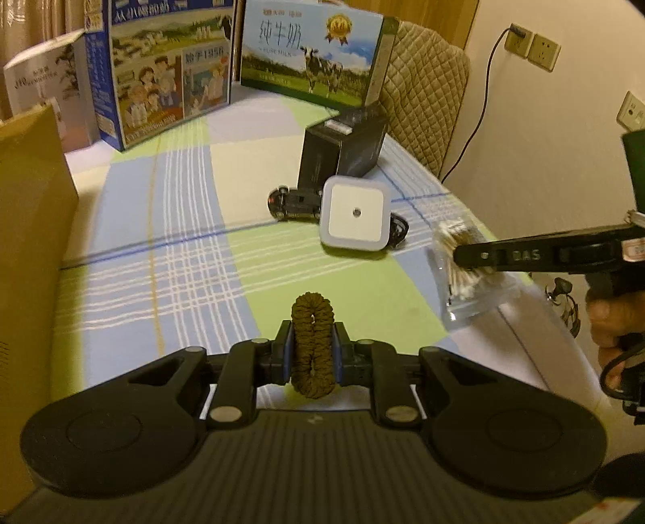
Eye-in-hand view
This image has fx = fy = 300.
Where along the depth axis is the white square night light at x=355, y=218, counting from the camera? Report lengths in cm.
Its depth is about 26.9 centimeters.
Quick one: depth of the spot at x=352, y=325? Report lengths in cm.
Estimated at 23.5 centimeters.
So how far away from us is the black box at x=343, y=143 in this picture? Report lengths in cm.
About 27.8 centimeters.
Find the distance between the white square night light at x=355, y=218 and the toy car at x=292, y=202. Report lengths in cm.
They're about 7.0 centimeters apart.
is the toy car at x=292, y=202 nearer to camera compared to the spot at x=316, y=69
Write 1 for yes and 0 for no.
1
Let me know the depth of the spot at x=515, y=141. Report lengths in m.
Its depth is about 0.666 meters.
